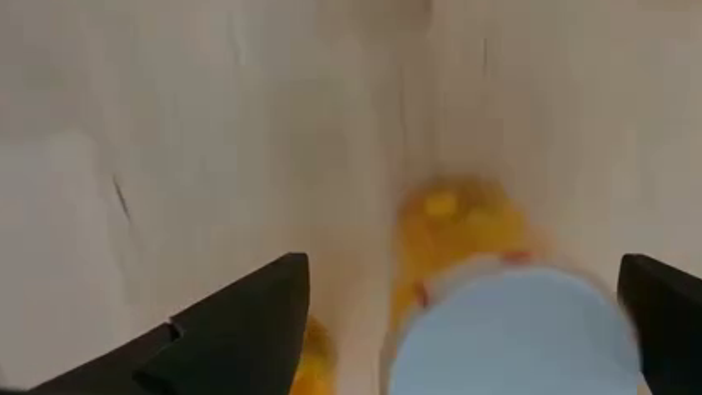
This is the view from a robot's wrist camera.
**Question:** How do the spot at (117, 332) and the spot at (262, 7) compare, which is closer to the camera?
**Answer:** That's the spot at (262, 7).

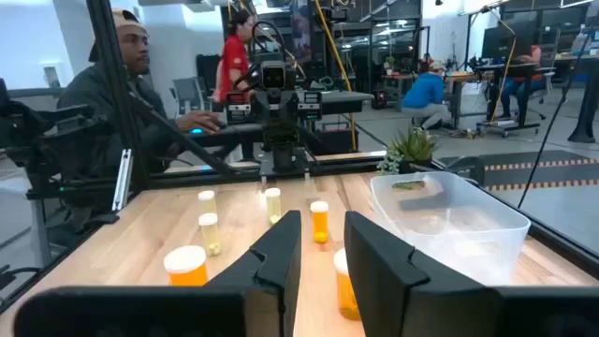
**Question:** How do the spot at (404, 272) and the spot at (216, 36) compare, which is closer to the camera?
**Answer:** That's the spot at (404, 272).

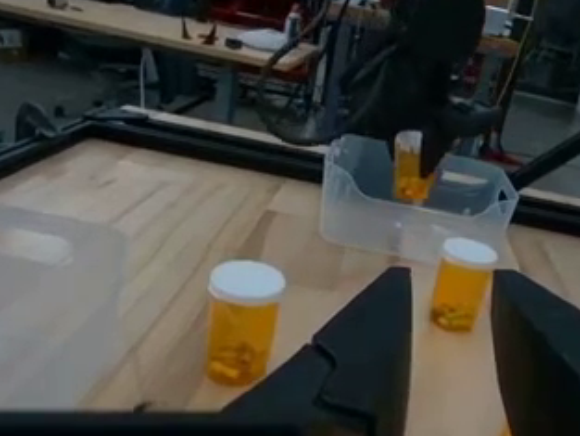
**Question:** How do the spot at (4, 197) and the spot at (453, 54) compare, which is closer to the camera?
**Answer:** That's the spot at (453, 54).

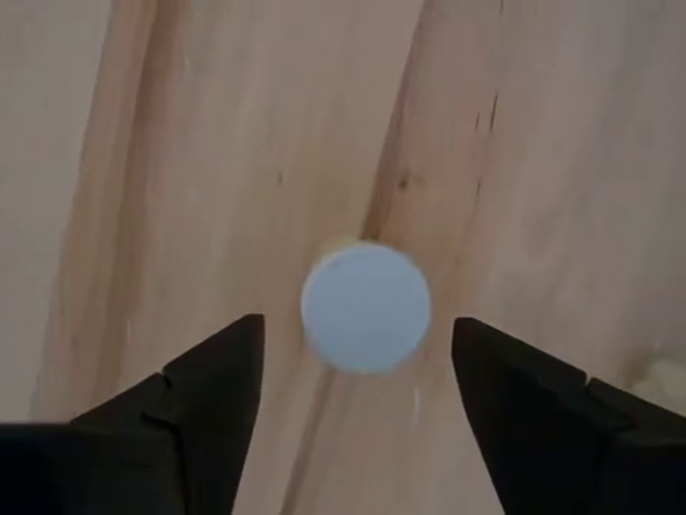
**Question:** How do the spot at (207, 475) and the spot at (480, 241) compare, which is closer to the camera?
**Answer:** That's the spot at (207, 475).

